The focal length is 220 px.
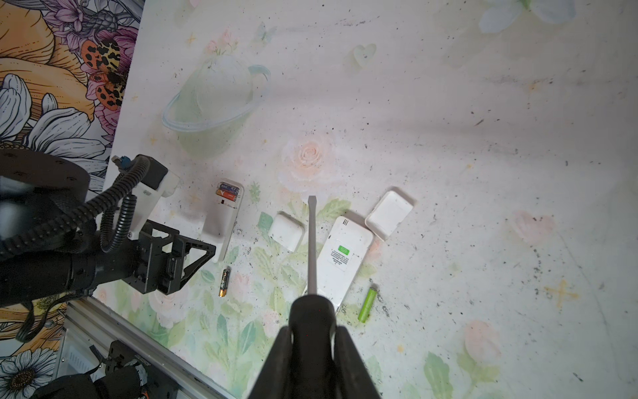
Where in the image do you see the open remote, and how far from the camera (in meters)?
[225, 221], 0.390 meters

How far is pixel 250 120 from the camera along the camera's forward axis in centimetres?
39.8

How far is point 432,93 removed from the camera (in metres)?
0.29

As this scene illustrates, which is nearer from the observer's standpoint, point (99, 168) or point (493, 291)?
point (493, 291)

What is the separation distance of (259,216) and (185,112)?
0.921ft

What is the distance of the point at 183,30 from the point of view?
490 millimetres

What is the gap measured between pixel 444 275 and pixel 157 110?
0.62m

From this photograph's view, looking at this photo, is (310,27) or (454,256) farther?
(310,27)

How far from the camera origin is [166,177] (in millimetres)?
280

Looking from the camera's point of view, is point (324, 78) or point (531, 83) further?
point (324, 78)

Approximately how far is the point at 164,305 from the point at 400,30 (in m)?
0.59

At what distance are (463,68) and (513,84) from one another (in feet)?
0.19

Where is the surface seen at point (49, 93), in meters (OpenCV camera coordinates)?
(-0.559, -0.235, 0.474)

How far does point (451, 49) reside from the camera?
0.941 ft

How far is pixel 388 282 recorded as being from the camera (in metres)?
0.29

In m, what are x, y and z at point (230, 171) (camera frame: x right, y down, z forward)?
(-0.149, -0.066, 0.403)

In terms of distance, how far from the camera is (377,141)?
31.0cm

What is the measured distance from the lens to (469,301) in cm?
25.6

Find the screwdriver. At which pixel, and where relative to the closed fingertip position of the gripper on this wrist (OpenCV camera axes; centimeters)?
(313,308), offset (0.1, -1.5, -0.7)
